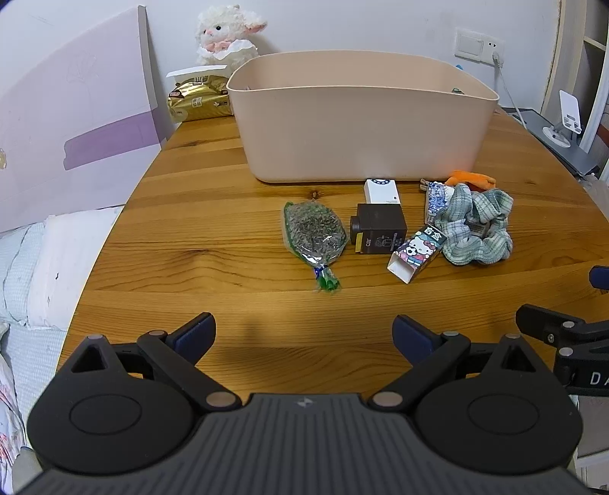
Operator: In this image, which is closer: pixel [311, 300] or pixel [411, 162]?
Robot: pixel [311, 300]
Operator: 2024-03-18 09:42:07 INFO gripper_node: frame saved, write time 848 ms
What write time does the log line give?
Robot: 848 ms
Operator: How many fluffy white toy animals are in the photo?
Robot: Just one.
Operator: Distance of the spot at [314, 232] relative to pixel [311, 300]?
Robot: 57 mm
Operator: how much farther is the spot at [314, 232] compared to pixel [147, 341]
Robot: 150 mm
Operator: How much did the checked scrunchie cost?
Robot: The photo doesn't show its price, so I can't tell.
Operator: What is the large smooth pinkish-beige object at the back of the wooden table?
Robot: It is an open plastic storage bin.
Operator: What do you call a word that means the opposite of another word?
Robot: It is called an antonym.
